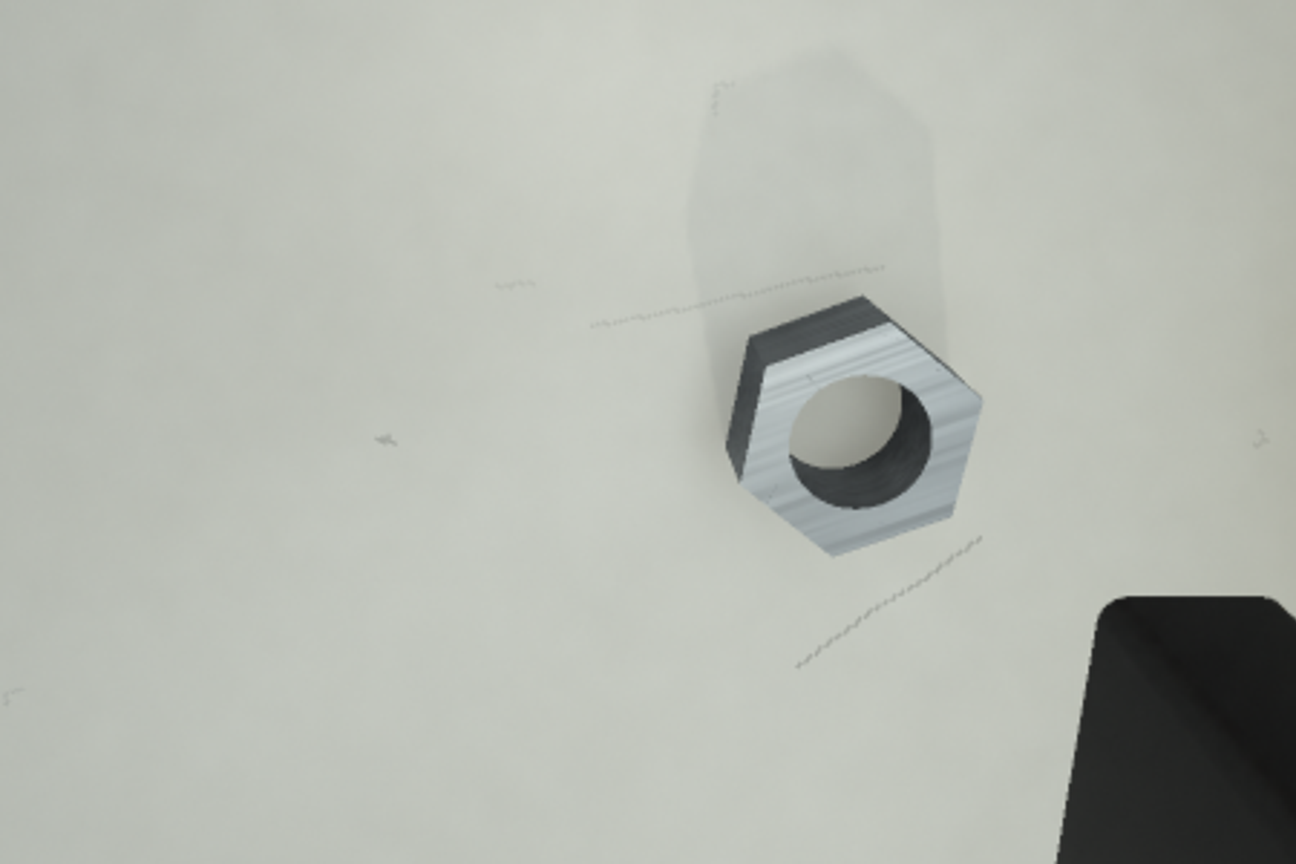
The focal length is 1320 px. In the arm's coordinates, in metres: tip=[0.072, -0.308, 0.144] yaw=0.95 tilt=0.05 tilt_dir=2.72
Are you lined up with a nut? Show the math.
Nut: pixel (885, 476)
Spot straight below the gripper: (455, 338)
Offset right in the image ≈ 0.054 m
Offset up in the image ≈ -0.015 m
Image right, in the arm's axes = (cos(yaw), sin(yaw)) = (cos(0.95), sin(0.95)) = (0.582, 0.813)
Image up, in the arm's axes = (-sin(yaw), cos(yaw)) = (-0.813, 0.582)
Move = offset right × image right + offset up × image up = 0.054 × (0.582, 0.813) + (-0.015) × (-0.813, 0.582) = (0.044, 0.035) m
New position = tip + move = (0.072, -0.308) + (0.044, 0.035) = (0.116, -0.273) m
Distance to move = √(0.044² + 0.035²) = 0.056 m
Lined up (within 0.02 m)? 0.056 ≥ 0.02, so no
